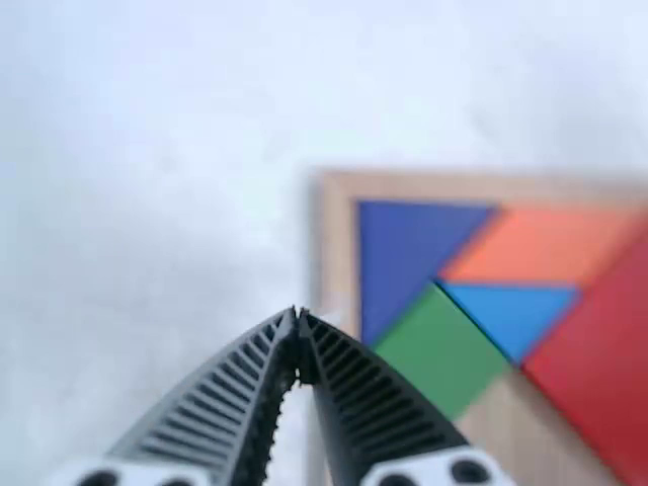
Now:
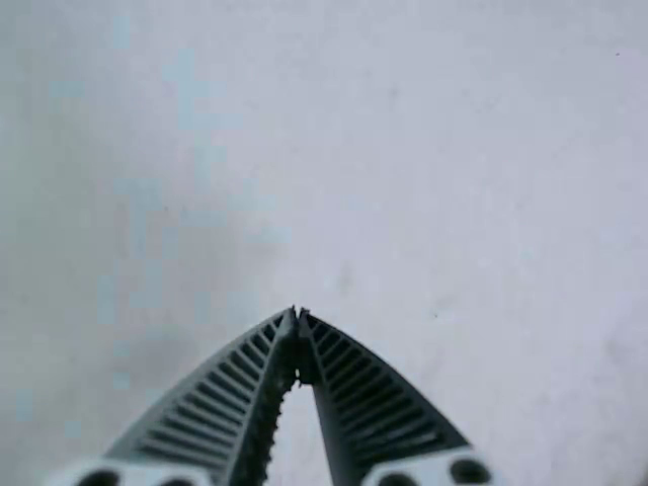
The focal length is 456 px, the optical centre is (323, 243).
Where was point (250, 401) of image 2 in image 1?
on the gripper
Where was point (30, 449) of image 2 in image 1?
out of view
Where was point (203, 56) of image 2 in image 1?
out of view
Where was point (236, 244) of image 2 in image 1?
[44, 166]
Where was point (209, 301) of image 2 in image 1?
[40, 231]
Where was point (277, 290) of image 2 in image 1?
[103, 194]
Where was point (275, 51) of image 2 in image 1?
out of view
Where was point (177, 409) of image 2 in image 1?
on the gripper
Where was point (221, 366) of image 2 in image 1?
on the gripper
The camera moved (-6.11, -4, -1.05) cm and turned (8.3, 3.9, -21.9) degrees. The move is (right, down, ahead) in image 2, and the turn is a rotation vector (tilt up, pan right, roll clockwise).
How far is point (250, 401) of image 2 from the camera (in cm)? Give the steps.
Same point in image 1: it moves with the camera, so can't triangulate
Estimated depth ~ 9.4 cm
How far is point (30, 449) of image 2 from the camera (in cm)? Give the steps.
Same point in image 1: out of view, so can't triangulate
Estimated depth ~ 14.4 cm
